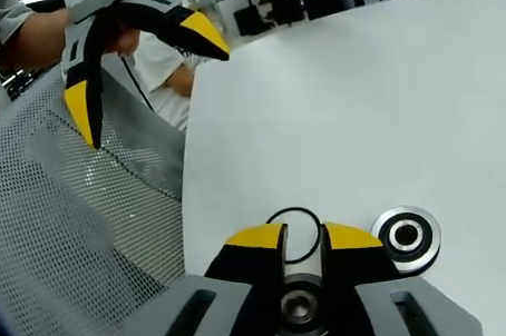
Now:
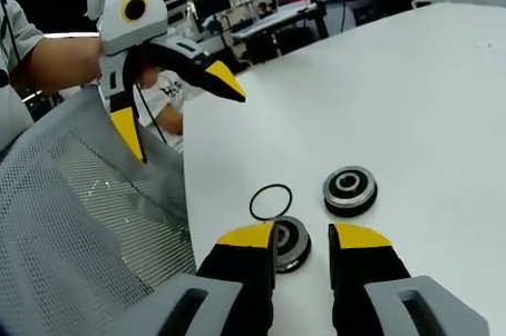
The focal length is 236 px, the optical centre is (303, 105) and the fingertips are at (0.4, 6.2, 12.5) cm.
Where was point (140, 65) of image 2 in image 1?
[116, 29]
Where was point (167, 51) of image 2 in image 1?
[146, 12]
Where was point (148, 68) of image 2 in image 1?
[125, 31]
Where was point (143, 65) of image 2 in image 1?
[119, 28]
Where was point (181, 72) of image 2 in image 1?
[156, 31]
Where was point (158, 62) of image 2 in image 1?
[134, 24]
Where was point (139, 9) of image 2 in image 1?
out of view
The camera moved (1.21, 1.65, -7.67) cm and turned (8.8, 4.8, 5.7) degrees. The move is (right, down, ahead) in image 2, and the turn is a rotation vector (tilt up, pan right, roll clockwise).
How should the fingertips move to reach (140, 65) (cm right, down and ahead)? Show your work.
In image 1: (116, 29)
Lens distortion: too large to triangulate
Estimated depth ≈ 22.0 cm
Right of the camera ≈ -18.6 cm
Down from the camera ≈ -4.6 cm
From the fingertips = (right, down, depth) - fingertips = (-18.6, -4.6, 22.0) - (0.4, 6.2, 12.5) = (-19.0, -10.8, 9.5) cm
Between the fingers? no
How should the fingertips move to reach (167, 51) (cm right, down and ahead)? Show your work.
In image 1: (146, 12)
Lens distortion: too large to triangulate
Estimated depth ≈ 20.6 cm
Right of the camera ≈ -13.7 cm
Down from the camera ≈ -5.5 cm
From the fingertips = (right, down, depth) - fingertips = (-13.7, -5.5, 20.6) - (0.4, 6.2, 12.5) = (-14.1, -11.7, 8.1) cm
Between the fingers? no
